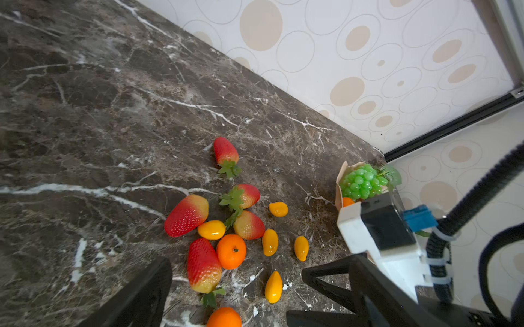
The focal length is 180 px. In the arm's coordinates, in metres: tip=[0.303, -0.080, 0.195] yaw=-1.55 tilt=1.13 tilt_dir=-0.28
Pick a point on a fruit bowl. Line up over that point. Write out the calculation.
Fruit bowl: at (340, 176)
Spot straight below the gripper: (176, 281)
Offset right in the image ≈ 0.318 m
Offset up in the image ≈ 0.204 m
Image right, in the arm's axes = (cos(yaw), sin(yaw)) = (cos(-1.55), sin(-1.55)) = (0.021, -1.000)
Image up, in the arm's axes = (-sin(yaw), cos(yaw)) = (1.000, 0.021)
Move = offset right * image right + offset up * image up = 0.318 * (0.021, -1.000) + 0.204 * (1.000, 0.021) = (0.211, -0.314) m
Goal = tip + move = (0.303, -0.080) + (0.211, -0.314) = (0.514, -0.394) m
Length of the move = sqrt(0.211^2 + (-0.314)^2) = 0.378 m
Lined up before the move (within 0.02 m)? 0.378 >= 0.02, so no
